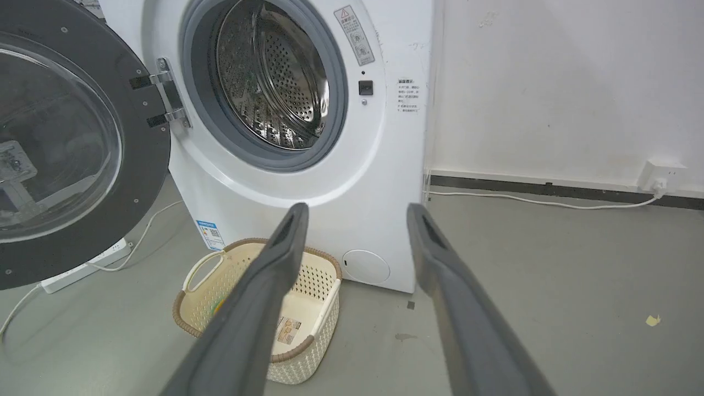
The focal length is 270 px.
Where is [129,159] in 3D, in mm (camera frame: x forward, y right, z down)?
(510, -431, -104)

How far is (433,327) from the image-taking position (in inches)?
23.75

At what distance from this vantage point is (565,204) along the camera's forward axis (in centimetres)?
89.9

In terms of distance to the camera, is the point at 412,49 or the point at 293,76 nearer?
the point at 412,49

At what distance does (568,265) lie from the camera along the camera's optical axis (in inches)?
27.66

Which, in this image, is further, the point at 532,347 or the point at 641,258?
the point at 641,258

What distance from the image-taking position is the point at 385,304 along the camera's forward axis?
0.66 metres

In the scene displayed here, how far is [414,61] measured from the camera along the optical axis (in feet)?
1.23

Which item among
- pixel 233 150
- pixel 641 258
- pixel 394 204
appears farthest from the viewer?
pixel 641 258

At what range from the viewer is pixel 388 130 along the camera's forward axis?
1.436ft

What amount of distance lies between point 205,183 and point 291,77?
0.38 metres

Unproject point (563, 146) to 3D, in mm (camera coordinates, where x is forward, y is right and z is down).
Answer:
(838, 658, -214)

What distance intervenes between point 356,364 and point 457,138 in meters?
0.77

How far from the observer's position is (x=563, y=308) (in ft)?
1.99

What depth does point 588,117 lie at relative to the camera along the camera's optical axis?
776 millimetres

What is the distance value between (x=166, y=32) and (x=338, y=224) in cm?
48.5

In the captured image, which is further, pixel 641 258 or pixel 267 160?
pixel 641 258

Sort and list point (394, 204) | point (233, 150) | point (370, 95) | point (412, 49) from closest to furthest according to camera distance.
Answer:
point (412, 49)
point (370, 95)
point (394, 204)
point (233, 150)

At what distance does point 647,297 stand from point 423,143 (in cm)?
67.7

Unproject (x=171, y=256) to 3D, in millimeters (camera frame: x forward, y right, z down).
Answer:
(854, -582, 133)

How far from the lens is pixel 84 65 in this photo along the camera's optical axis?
41.9 centimetres

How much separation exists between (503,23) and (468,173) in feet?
1.47

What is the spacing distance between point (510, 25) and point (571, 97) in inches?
10.72
